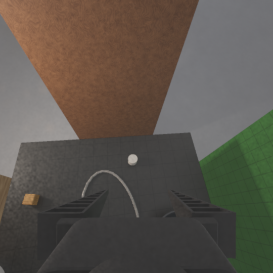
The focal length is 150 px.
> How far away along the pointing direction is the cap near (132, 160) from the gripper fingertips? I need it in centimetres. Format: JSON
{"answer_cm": 26.0}
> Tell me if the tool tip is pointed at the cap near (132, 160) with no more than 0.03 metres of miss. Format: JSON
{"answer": true}
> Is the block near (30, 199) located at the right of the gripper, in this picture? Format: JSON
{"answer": false}
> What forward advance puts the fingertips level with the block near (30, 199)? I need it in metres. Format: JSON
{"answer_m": 0.197}
